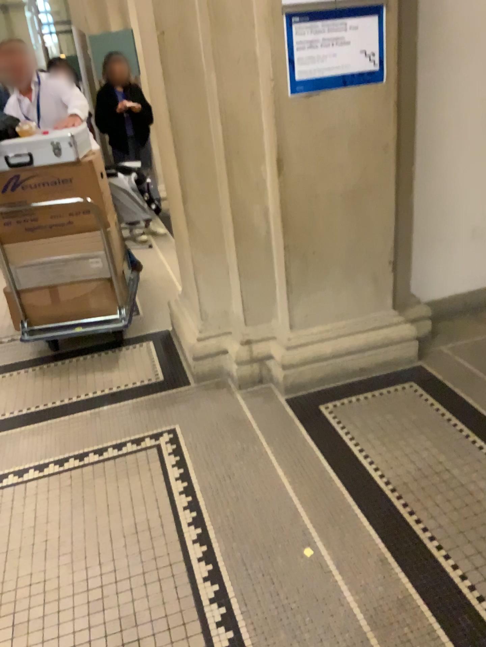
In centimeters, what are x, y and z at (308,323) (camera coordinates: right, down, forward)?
(31, 1, 259)

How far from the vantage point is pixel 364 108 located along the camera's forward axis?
224 centimetres

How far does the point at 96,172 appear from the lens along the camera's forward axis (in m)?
2.82

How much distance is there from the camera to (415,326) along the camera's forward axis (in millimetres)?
2754

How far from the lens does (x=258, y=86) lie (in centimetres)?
216

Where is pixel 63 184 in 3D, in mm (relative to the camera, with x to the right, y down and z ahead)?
(-915, -695, 2754)

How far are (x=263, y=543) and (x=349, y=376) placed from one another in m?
1.06

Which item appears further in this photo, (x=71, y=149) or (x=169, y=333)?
(x=169, y=333)

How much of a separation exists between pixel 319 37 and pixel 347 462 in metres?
1.64

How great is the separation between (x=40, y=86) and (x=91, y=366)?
1.77 meters

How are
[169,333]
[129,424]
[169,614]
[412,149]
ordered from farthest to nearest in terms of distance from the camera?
[169,333], [412,149], [129,424], [169,614]

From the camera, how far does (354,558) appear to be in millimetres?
1713

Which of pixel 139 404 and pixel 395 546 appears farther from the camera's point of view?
pixel 139 404

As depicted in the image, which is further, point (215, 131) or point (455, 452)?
point (215, 131)

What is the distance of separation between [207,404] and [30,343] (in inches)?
50.4

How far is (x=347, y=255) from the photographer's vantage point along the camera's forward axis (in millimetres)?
2492

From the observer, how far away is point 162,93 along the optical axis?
2.29 m

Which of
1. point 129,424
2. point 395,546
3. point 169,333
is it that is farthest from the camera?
point 169,333

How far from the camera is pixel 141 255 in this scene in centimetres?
385

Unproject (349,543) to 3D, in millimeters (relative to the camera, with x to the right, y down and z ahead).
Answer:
(342, 721, 1767)

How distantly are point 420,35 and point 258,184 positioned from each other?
105 centimetres

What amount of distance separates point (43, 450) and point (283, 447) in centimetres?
106

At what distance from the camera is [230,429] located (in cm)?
239
